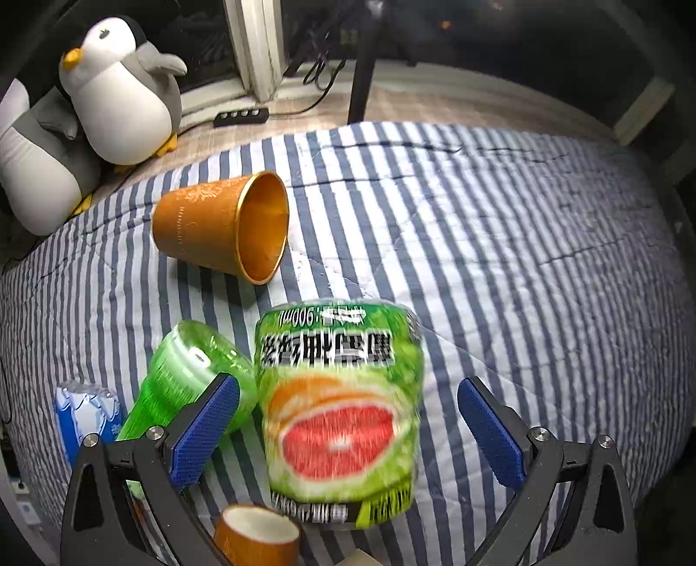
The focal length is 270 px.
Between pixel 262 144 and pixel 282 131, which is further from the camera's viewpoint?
pixel 282 131

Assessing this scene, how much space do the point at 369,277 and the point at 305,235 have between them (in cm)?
5.9

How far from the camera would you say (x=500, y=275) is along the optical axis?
0.201 metres

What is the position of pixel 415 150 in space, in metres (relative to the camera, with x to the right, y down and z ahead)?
(0.064, -0.142, 0.229)

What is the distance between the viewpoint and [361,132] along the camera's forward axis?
8.95 inches

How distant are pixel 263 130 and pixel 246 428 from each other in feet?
0.970

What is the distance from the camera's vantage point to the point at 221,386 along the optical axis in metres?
0.094

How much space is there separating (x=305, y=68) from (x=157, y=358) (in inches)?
14.24

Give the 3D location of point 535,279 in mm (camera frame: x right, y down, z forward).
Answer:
(171, -15, 202)

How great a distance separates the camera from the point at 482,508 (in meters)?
0.149

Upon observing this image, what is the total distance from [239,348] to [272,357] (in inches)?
3.35

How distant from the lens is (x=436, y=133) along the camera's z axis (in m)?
0.236

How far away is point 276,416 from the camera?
0.100 meters

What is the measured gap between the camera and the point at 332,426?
9.3cm

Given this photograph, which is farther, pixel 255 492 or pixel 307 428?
pixel 255 492

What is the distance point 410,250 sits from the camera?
20.2cm

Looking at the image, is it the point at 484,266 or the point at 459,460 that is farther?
the point at 484,266

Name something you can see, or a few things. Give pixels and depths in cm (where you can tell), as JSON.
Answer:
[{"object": "blue packet", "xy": [87, 413]}, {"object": "grapefruit-label bottle", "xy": [341, 413], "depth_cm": 9.4}, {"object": "striped quilt", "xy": [499, 261], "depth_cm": 20.4}]
